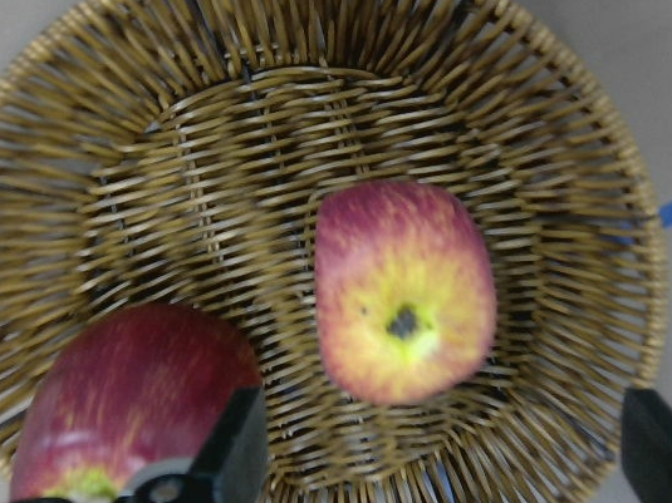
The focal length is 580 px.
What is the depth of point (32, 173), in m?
0.195
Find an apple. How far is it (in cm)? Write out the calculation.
Pixel: (406, 294)
Edge pixels: (405, 181), (405, 404)
Apparent span = 404 − 181 = 223 px
Physical span ≈ 6.9 cm
Distance from the camera = focal length × physical span ÷ apparent span = 580 × 6.9 ÷ 223 = 17.9 cm
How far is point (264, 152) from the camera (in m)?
0.219
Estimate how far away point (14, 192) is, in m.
0.194
